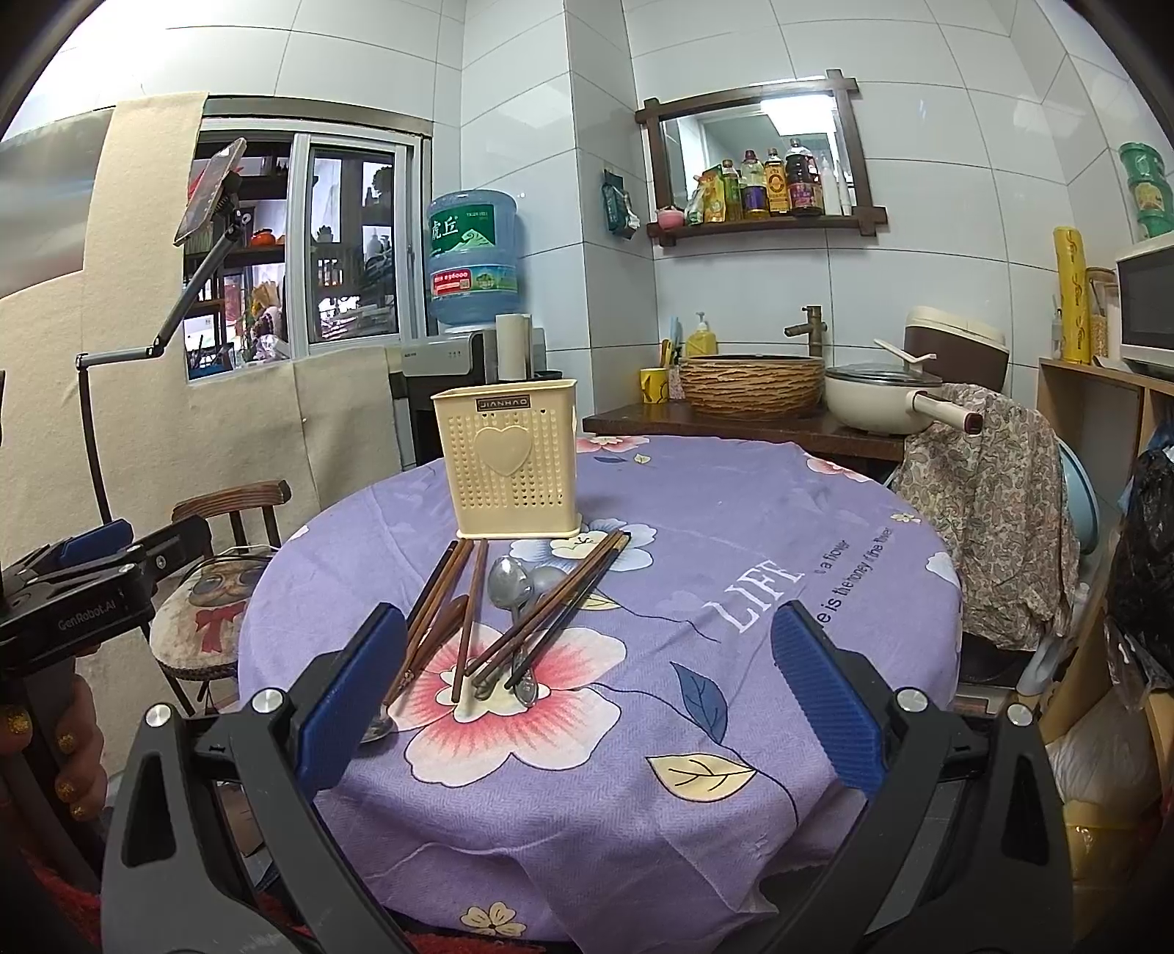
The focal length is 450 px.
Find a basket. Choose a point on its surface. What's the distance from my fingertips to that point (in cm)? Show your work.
Where the fingertips would meet: pixel (590, 598), depth ≈ 12.9 cm
Basket: pixel (507, 439), depth ≈ 43.6 cm
Ahead = object depth − fingertip depth = 43.6 − 12.9 = 30.7 cm
Right of the fingertips ≈ -7.8 cm
Down from the fingertips ≈ -7.0 cm
Straight-line distance = √(ahead² + right² + down²) = √(30.7² + (-7.8)² + (-7.0)²) = 32.4 cm
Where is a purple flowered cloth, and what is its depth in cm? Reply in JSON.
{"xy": [617, 816], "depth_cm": 15.7}
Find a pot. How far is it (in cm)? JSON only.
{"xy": [882, 398], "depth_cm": 74.2}
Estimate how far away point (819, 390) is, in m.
0.991
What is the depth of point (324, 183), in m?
0.986
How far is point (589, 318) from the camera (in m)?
1.179
